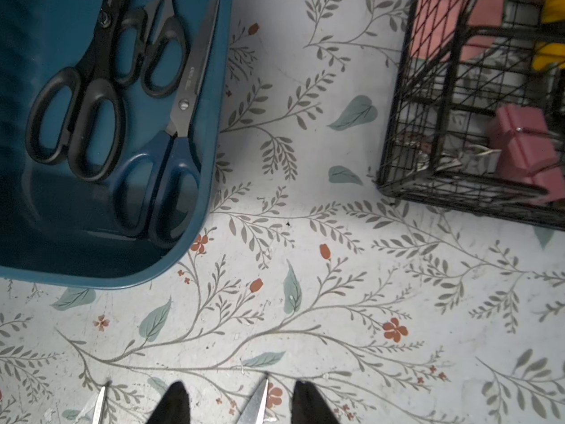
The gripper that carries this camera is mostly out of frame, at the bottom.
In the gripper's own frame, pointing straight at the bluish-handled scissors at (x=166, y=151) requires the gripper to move up.
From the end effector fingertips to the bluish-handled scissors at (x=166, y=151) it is 16 centimetres.
